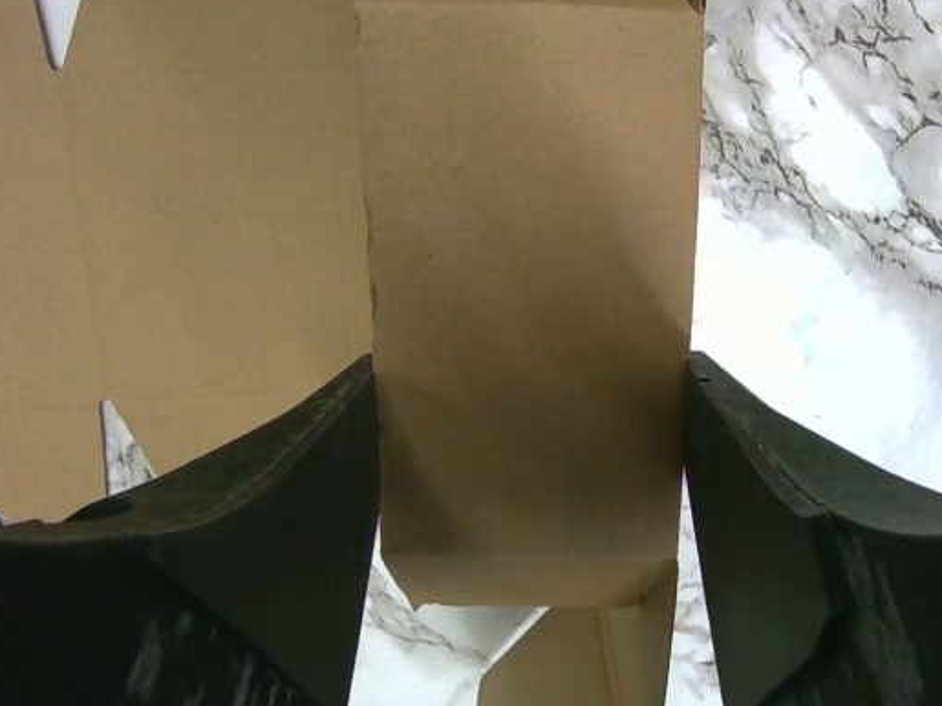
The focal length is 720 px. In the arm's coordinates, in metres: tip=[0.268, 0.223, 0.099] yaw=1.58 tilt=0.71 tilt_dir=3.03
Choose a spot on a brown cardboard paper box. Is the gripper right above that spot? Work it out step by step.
Brown cardboard paper box: pixel (176, 258)
Spot straight below the gripper: (535, 367)
Offset right in the image ≈ -0.105 m
Offset up in the image ≈ 0.013 m
Image right, in the arm's axes = (cos(yaw), sin(yaw)) = (cos(1.58), sin(1.58)) = (-0.009, 1.000)
Image up, in the arm's axes = (-sin(yaw), cos(yaw)) = (-1.000, -0.009)
Move = offset right × image right + offset up × image up = -0.105 × (-0.009, 1.000) + 0.013 × (-1.000, -0.009) = (-0.012, -0.105) m
Goal = tip + move = (0.268, 0.223) + (-0.012, -0.105) = (0.256, 0.118) m
Distance to move = √((-0.012)² + (-0.105)²) = 0.106 m
Lined up (within 0.02 m)? 0.106 ≥ 0.02, so no
